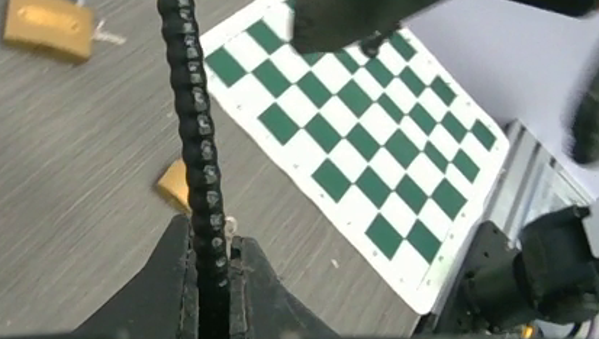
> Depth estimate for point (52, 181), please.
Around 44.0 centimetres
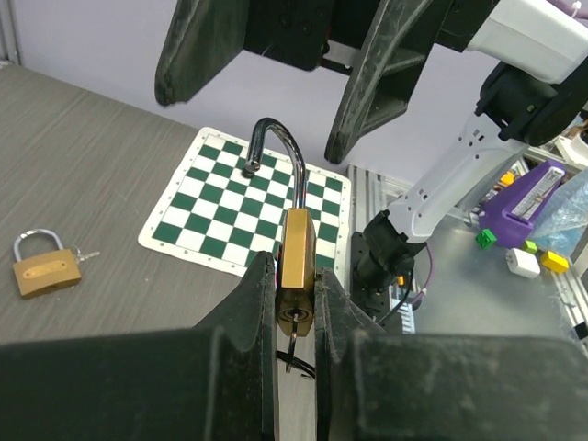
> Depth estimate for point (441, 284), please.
Around 74.9 centimetres
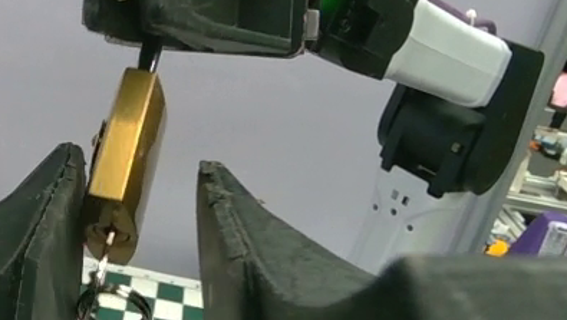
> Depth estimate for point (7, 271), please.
Around 7.3 centimetres
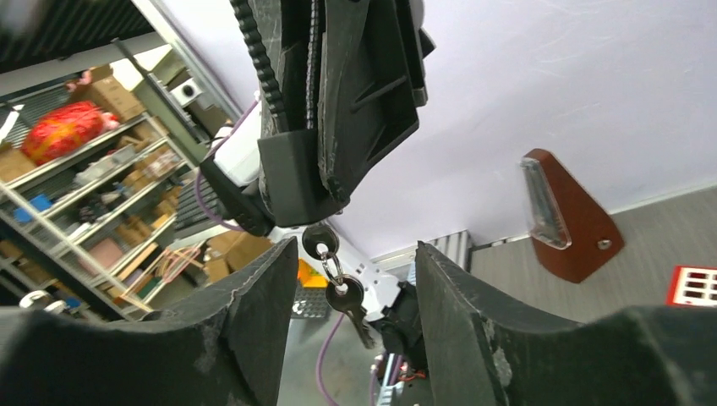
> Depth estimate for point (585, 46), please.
Around 55.1 centimetres
